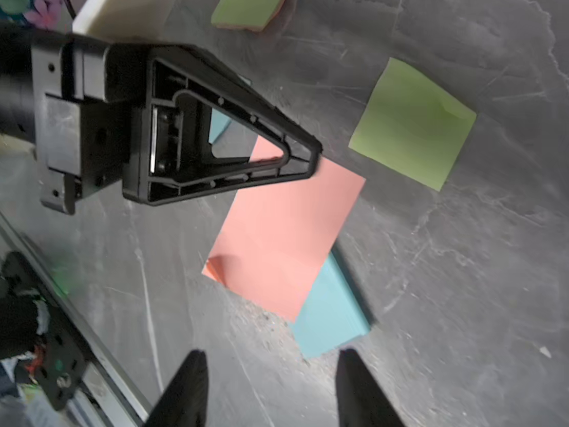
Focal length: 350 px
Seen from the wrist camera, the pink page is offset from the fingertips by 1.0 cm right.
Moving straight along its axis, the tool tip reaches the level of the pink page after 7.4 cm.
